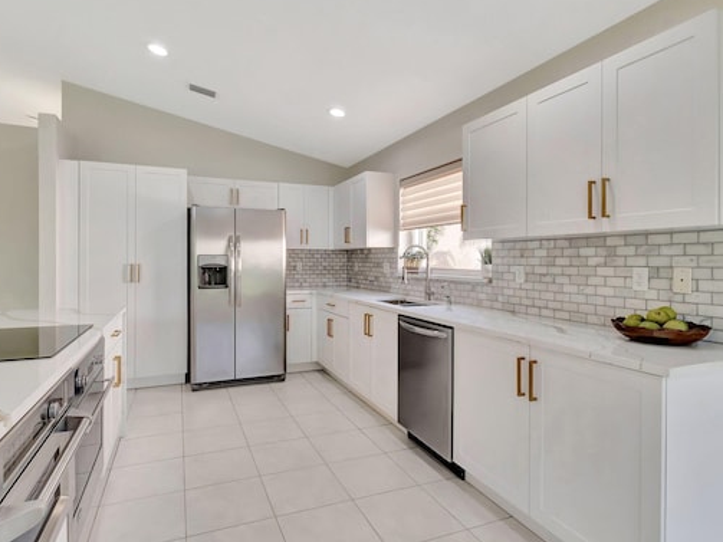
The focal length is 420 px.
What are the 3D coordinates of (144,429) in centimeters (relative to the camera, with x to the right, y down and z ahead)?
(-158, 115, 303)

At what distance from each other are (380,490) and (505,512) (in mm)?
630

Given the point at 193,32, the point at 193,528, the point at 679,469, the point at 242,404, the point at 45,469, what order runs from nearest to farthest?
the point at 45,469, the point at 679,469, the point at 193,528, the point at 193,32, the point at 242,404

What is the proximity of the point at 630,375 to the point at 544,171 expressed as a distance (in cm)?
108

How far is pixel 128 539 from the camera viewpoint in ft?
6.12

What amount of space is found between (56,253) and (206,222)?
49.5 inches

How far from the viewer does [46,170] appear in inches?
137

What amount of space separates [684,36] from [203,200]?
13.6 feet

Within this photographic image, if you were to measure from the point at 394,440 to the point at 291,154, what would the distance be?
3527 mm

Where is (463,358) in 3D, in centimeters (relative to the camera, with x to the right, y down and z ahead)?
(55, 47, 232)

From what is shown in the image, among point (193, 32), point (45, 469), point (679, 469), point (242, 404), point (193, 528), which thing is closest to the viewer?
point (45, 469)

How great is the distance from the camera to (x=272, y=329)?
4.17m

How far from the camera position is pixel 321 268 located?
17.0 ft

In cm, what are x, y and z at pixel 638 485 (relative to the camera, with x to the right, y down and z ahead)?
(93, 72, 147)

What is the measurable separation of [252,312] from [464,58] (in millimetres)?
2838

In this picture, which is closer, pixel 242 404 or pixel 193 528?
pixel 193 528

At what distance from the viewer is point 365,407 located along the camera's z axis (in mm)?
3558

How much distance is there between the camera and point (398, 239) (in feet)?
14.0

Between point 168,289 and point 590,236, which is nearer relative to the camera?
point 590,236

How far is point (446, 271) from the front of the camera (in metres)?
3.60

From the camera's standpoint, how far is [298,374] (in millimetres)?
4519

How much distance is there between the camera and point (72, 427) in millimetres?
1385
